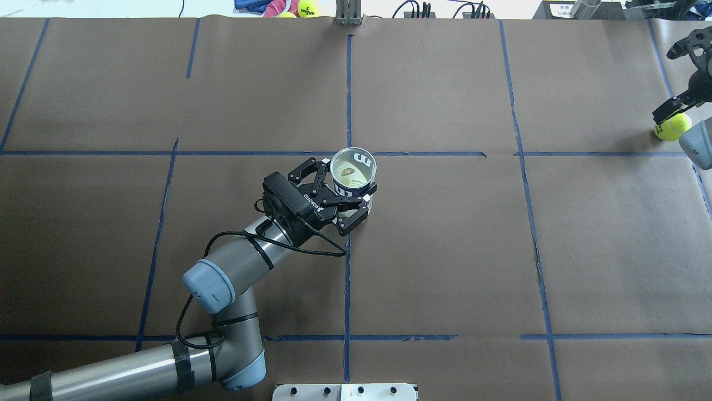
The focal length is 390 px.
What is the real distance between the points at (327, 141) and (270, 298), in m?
0.370
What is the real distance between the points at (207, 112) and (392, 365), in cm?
70.2
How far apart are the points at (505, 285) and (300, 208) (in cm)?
48.8
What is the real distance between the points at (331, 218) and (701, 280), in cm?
78.1
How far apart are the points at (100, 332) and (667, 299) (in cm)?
112.9
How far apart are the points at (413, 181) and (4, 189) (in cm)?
90.3
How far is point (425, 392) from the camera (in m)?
0.720
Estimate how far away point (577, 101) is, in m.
0.948
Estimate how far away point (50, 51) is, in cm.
98.8
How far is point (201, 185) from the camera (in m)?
0.865
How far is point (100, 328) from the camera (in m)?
0.756
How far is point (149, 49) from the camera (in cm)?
99.3
